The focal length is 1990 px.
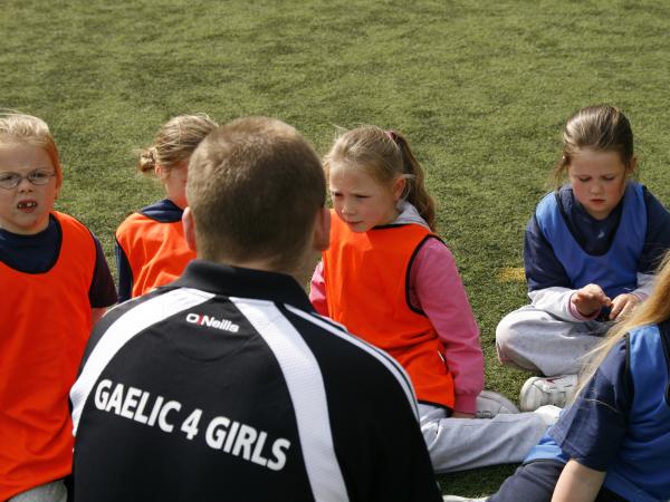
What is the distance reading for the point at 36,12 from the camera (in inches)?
692

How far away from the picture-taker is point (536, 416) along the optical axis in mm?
6617

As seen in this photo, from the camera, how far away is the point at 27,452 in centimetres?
586

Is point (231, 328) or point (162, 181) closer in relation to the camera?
point (231, 328)

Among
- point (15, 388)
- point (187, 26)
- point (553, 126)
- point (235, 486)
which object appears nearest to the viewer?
point (235, 486)

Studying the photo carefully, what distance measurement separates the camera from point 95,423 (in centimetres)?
324

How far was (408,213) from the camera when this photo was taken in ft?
22.5

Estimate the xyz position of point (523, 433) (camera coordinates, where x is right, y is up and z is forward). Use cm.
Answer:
(62, -60, 652)

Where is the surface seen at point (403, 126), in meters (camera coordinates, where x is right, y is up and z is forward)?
(0.42, 0.76, 12.10)

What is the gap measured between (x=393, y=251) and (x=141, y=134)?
19.0 ft

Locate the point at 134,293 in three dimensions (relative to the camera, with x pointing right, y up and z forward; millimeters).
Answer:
(-698, -150, 6926)

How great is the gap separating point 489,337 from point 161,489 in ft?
16.3

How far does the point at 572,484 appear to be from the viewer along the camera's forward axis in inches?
196

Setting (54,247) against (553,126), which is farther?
(553,126)

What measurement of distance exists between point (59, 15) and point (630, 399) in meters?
13.1

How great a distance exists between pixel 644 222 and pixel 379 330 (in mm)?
1152

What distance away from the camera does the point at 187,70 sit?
1445cm

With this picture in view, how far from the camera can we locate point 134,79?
14156 millimetres

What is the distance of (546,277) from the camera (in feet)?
24.7

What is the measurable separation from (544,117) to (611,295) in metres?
4.87

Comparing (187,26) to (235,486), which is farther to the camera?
(187,26)

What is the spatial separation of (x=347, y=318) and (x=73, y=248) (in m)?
1.10

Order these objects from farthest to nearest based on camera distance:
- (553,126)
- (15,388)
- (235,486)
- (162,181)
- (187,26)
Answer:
(187,26)
(553,126)
(162,181)
(15,388)
(235,486)
